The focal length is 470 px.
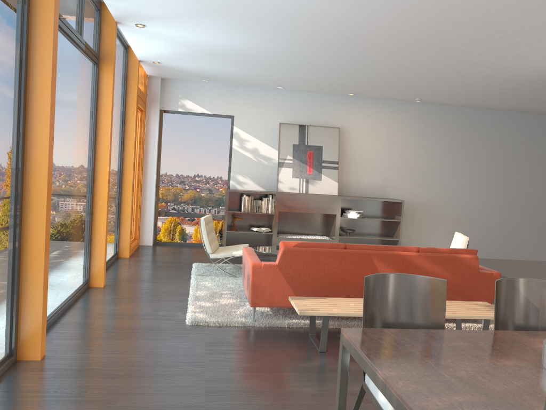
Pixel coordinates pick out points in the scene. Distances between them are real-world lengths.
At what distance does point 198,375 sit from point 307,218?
5.59 m

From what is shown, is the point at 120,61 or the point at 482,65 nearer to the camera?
the point at 482,65

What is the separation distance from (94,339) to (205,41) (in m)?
3.95

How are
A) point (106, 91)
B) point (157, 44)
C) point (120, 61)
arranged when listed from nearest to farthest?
point (106, 91), point (157, 44), point (120, 61)

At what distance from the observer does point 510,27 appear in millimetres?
4859

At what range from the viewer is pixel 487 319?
4201 mm

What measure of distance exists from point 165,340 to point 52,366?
94cm

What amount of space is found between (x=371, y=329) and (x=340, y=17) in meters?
3.54

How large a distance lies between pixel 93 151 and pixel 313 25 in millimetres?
2902

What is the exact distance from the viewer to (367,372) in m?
2.05

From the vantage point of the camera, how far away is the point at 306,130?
9.21 metres

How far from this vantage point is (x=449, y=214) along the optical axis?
32.5 ft

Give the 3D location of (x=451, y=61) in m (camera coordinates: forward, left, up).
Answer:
(6.33, -2.40, 1.86)

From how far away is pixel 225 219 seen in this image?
8567 millimetres

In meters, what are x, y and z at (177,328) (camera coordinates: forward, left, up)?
(4.39, 0.89, -1.19)

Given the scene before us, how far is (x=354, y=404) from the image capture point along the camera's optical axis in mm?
2573

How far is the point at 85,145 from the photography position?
5.24m

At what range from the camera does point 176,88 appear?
8.96m

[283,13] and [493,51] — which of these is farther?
[493,51]

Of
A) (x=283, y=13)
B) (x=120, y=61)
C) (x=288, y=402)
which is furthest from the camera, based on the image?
(x=120, y=61)

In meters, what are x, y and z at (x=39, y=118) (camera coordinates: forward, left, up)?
(3.39, 1.68, 0.59)

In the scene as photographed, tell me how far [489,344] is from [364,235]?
6981 mm

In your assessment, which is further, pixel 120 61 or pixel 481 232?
pixel 481 232
